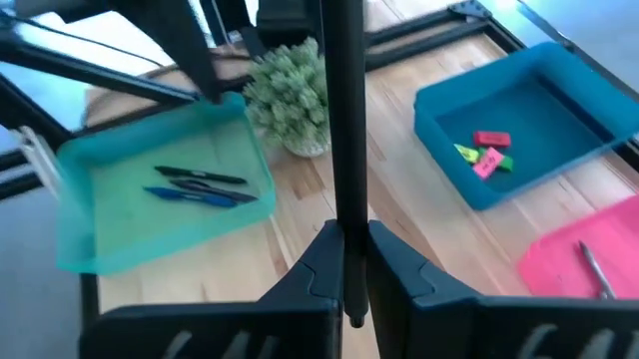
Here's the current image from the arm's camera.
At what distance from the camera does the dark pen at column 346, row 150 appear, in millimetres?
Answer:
92 millimetres
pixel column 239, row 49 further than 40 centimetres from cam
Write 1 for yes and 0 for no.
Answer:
1
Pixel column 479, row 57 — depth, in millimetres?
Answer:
579 millimetres
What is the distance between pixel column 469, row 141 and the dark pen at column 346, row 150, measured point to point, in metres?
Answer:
0.456 metres
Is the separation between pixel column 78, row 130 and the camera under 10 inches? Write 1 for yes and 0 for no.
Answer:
0
